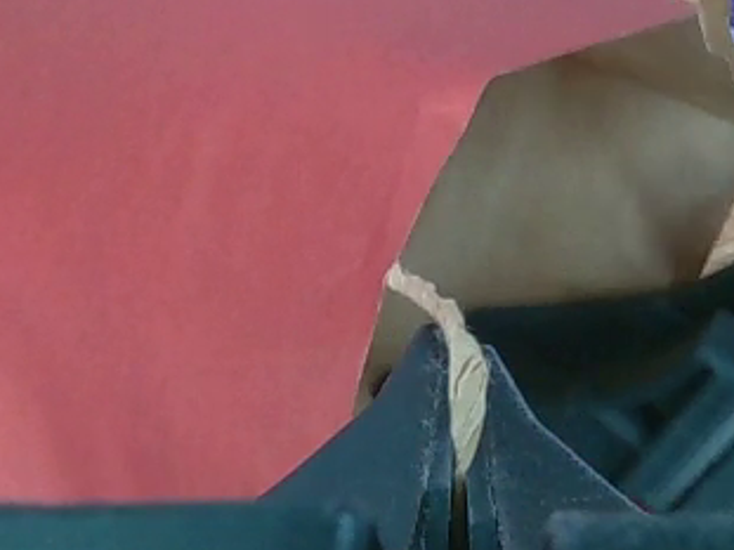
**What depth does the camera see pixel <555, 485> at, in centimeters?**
That's 8.5 cm.

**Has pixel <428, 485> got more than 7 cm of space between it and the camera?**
Yes

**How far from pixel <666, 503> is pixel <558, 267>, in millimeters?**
Approximately 70 mm.

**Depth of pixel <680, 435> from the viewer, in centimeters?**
22.5 cm, roughly.

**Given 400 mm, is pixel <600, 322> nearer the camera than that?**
Yes

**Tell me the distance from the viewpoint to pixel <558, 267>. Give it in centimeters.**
Close to 21.2 cm.

